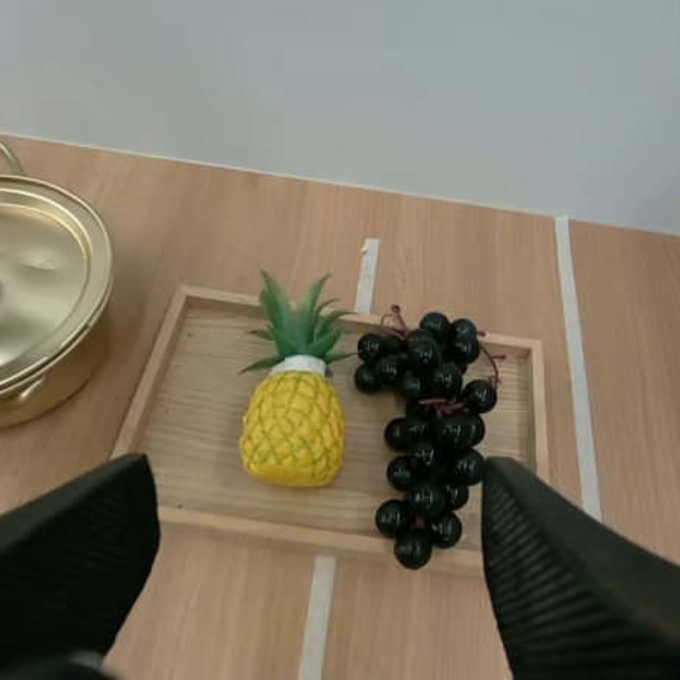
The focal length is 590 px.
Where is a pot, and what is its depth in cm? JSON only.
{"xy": [6, 270], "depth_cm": 34.2}
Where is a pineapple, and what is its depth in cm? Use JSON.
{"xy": [293, 441], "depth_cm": 31.4}
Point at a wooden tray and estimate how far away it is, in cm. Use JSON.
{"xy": [191, 399], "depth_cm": 38.1}
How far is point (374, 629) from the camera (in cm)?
32.5
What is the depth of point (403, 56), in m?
0.413
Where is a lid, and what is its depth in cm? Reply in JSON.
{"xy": [40, 241], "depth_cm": 35.9}
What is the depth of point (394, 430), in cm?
36.5
